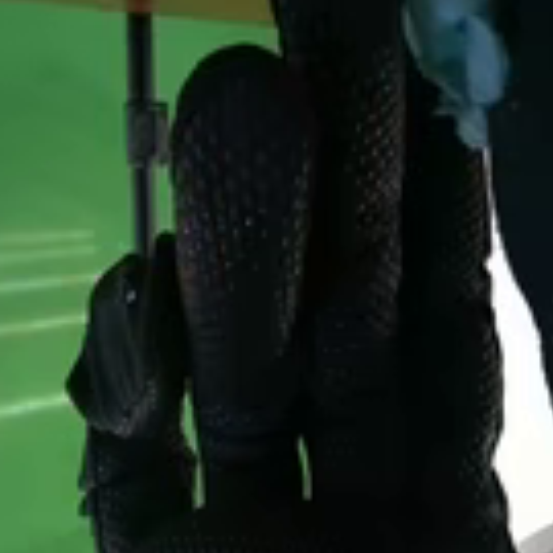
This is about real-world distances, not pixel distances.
pixel (10, 542) / pixel (137, 51) distance = 109.0 centimetres
far object pixel (141, 137) vs pixel (47, 333) = pixel (47, 333)
nearer to lens (pixel (137, 51) / pixel (63, 256)) = pixel (137, 51)
pixel (10, 542) depth estimate = 119.2 centimetres
camera-to-pixel (30, 157) distance = 109.4 centimetres
pixel (63, 256) to pixel (47, 88) straight line = 22.7 centimetres
pixel (47, 333) distance from pixel (30, 157) = 24.5 centimetres
pixel (47, 88) range from camera = 108.7 centimetres
